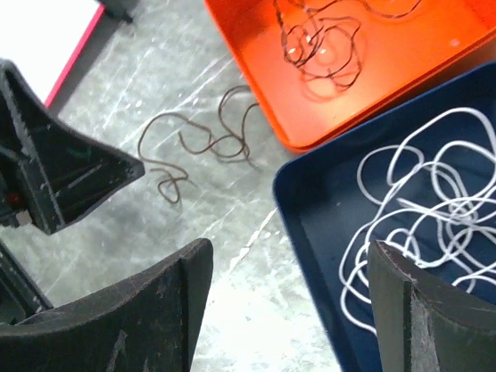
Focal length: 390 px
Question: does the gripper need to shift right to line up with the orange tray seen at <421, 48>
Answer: yes

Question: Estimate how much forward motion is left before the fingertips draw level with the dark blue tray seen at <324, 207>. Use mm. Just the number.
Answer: 119

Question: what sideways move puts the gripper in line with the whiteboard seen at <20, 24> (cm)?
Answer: left 28.5

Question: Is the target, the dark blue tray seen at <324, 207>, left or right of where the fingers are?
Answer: right

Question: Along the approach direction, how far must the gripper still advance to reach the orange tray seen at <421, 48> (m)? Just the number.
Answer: 0.221

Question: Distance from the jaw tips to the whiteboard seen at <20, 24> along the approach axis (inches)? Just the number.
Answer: 12.1

